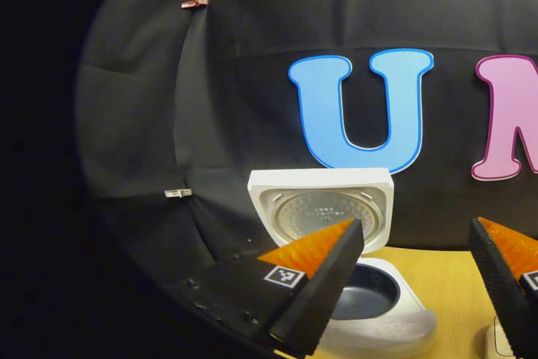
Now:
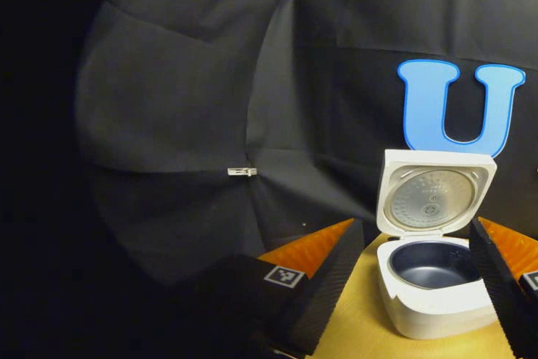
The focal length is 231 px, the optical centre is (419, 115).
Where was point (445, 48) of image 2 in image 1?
[335, 39]
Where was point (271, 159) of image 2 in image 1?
[201, 179]
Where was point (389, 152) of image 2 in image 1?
[252, 174]
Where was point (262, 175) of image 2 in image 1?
[197, 195]
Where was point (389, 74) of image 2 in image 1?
[282, 79]
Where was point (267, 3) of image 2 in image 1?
[181, 24]
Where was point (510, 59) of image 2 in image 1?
[414, 41]
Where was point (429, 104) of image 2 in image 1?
[325, 106]
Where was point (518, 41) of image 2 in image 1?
[421, 17]
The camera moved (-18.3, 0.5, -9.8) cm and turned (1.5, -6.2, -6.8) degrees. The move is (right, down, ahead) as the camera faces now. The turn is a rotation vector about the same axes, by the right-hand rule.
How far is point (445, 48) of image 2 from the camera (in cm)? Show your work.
Same point in image 1: (335, 39)
Lens distortion: too large to triangulate
Depth ≈ 58.9 cm
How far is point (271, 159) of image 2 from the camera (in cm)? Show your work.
Same point in image 1: (201, 179)
Lens distortion: too large to triangulate
Depth ≈ 63.1 cm
